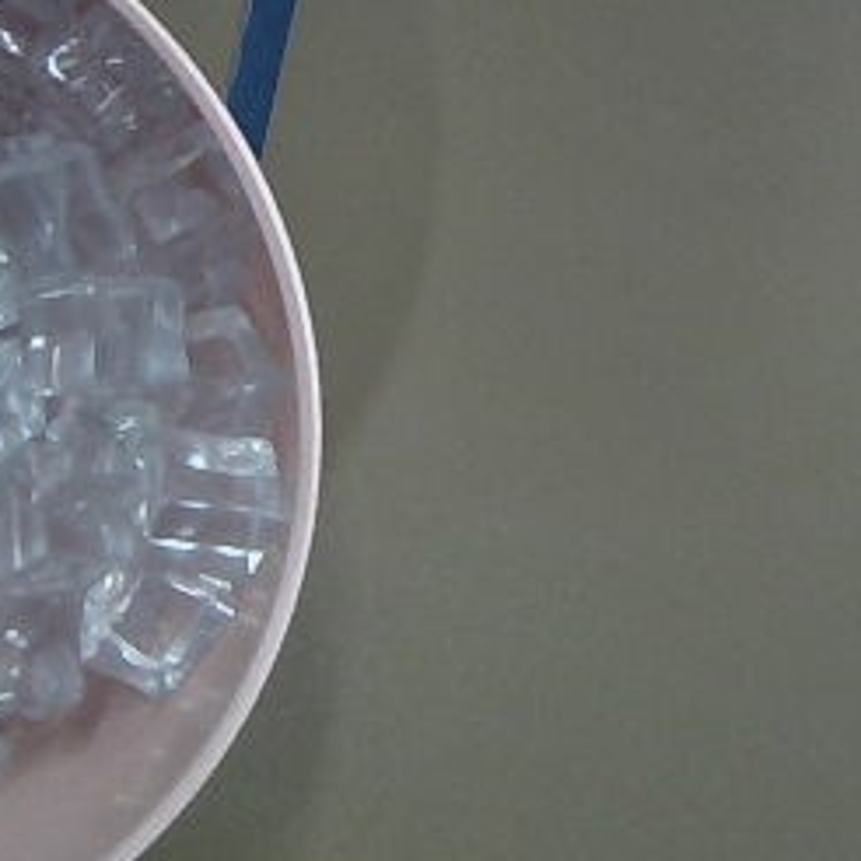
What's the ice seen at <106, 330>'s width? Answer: 2.9 centimetres
